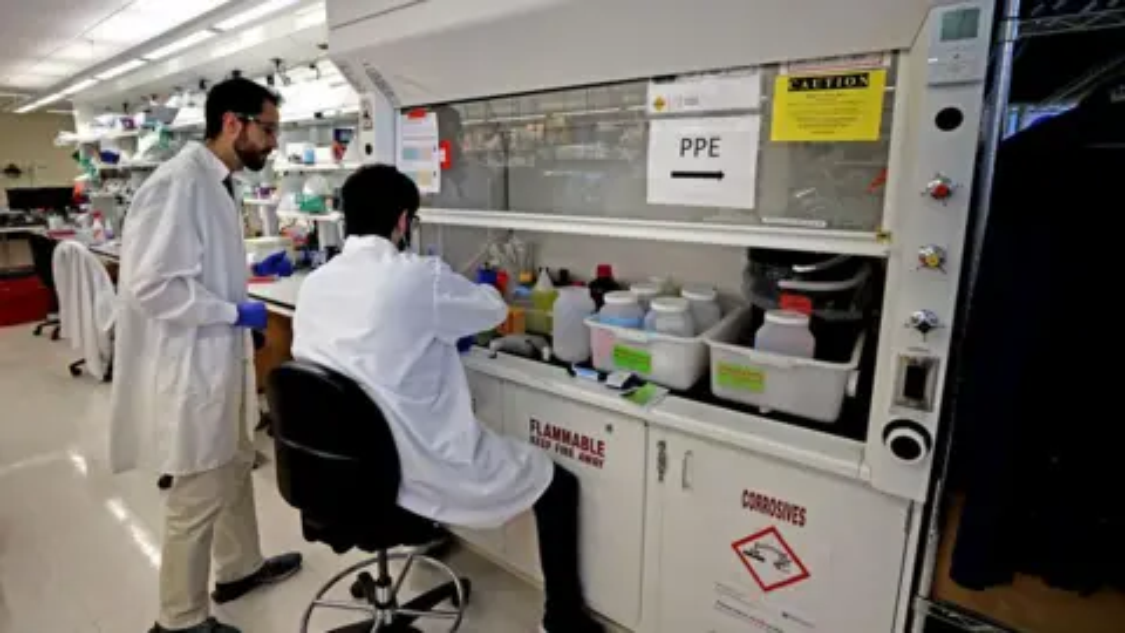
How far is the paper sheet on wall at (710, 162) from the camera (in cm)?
146.3
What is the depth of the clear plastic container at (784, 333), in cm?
143.4
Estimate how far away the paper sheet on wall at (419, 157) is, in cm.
203.3
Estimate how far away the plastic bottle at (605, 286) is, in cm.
198.3
